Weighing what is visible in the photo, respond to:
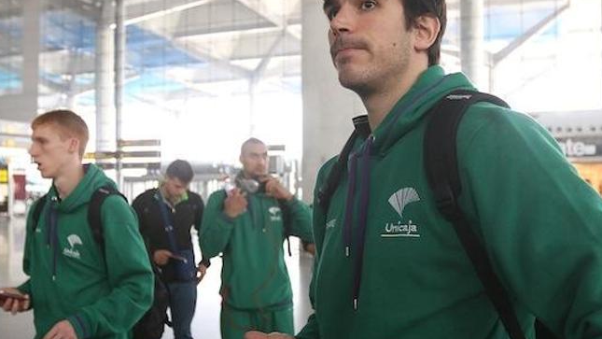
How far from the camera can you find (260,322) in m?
4.36

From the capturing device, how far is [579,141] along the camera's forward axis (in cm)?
1707

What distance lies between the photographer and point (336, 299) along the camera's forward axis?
56.8 inches

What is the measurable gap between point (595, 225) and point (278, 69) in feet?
127

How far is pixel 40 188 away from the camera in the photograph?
43.2 m

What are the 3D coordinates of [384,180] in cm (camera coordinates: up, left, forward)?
(-2, -18, 134)

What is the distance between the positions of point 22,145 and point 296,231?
26595 millimetres

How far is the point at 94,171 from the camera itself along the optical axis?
10.2 ft

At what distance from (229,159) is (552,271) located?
3094 centimetres

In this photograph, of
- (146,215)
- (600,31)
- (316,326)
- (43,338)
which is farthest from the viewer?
(600,31)

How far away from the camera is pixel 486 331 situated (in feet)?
4.12

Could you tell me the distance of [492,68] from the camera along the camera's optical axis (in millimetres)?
22196

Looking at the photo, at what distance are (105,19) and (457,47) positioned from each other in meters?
18.0

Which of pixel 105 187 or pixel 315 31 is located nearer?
pixel 105 187

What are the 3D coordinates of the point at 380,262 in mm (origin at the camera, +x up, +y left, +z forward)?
(-195, -165, 1302)

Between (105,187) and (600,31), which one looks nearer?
(105,187)

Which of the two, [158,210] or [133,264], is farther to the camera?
[158,210]

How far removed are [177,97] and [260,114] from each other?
575 centimetres

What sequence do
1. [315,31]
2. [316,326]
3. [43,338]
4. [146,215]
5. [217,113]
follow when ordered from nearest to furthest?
[316,326], [43,338], [146,215], [315,31], [217,113]

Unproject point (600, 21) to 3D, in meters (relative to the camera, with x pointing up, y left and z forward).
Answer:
(5.15, -10.48, 22.13)

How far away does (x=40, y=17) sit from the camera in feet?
97.9

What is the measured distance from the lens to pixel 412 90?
140 centimetres

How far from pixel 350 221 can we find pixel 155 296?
2.98 m
